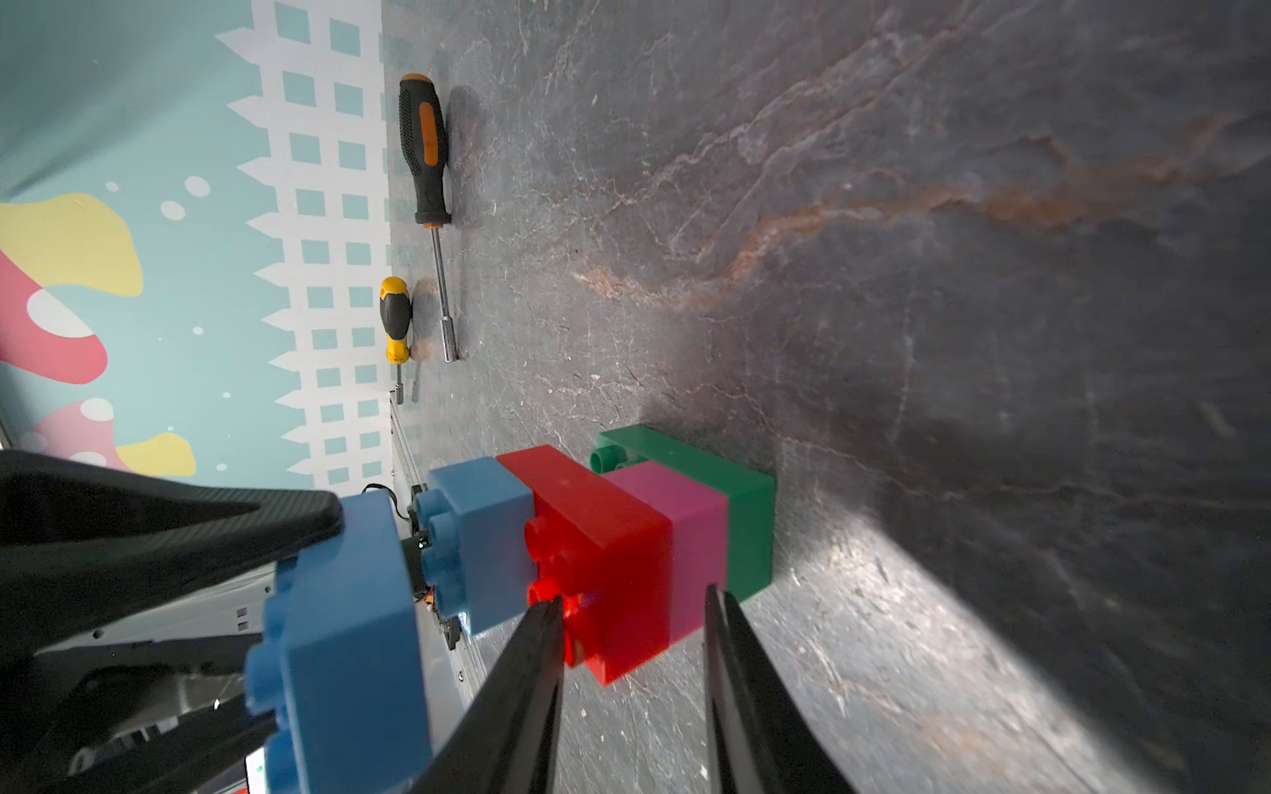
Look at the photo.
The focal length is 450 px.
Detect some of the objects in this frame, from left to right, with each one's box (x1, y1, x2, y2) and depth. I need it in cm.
yellow black screwdriver: [379, 277, 412, 405], 49.6 cm
yellow black screwdriver: [399, 73, 457, 362], 32.0 cm
red toy block: [496, 446, 672, 685], 9.5 cm
green toy block: [590, 425, 775, 599], 11.8 cm
pink toy block: [604, 461, 729, 644], 10.8 cm

